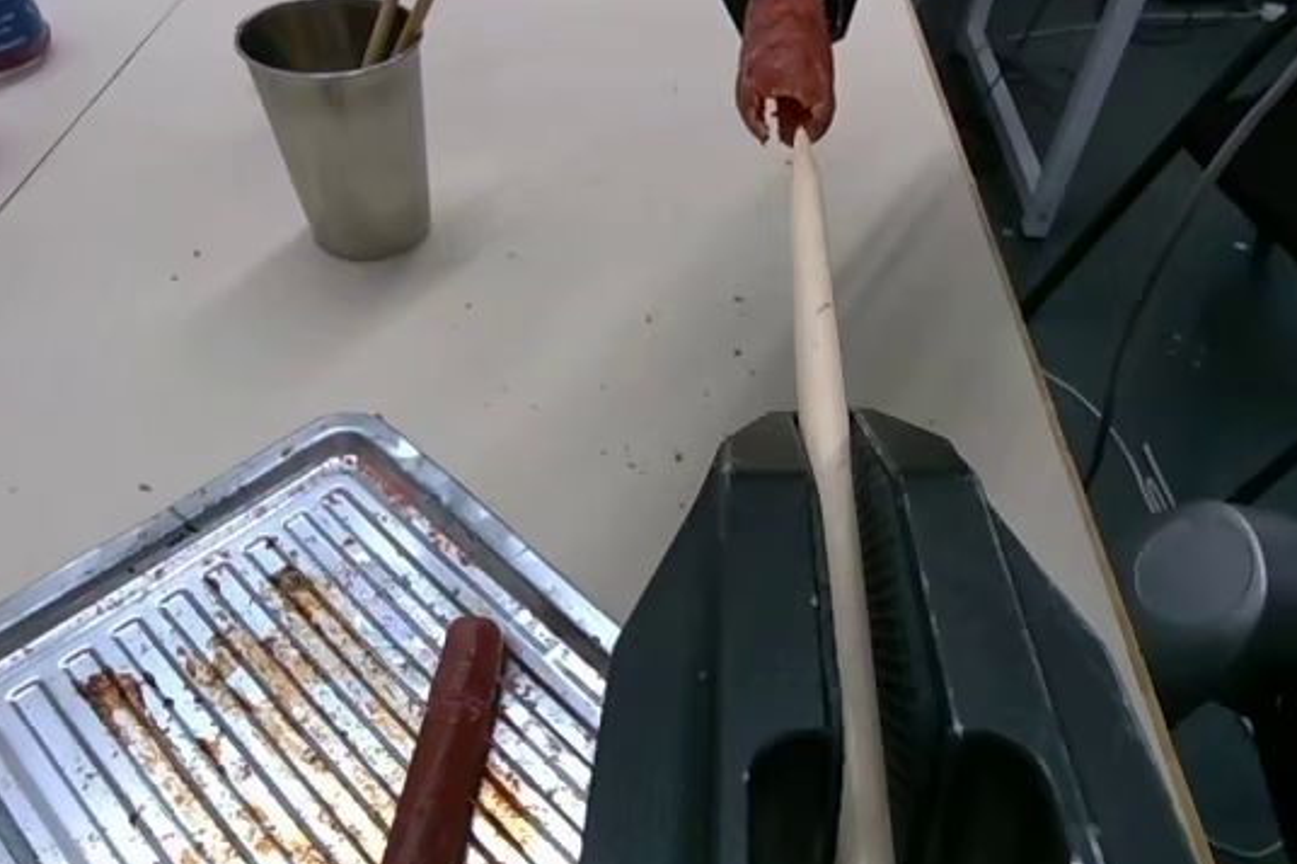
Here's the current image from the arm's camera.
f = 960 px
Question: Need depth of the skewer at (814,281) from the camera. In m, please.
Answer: 0.114

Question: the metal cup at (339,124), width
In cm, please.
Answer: 5.4

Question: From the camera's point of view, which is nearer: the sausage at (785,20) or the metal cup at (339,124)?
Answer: sausage

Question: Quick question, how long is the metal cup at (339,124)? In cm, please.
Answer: 9.8

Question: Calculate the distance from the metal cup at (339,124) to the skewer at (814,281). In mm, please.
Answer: 282

